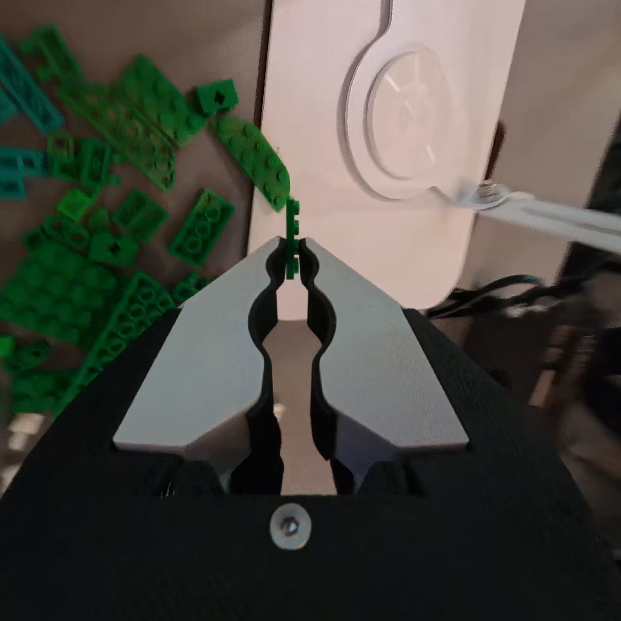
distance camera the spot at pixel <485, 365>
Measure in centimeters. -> 34.4
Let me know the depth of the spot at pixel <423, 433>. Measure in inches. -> 2.7
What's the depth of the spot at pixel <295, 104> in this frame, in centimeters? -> 15.8
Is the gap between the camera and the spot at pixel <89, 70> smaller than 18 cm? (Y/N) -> Y.
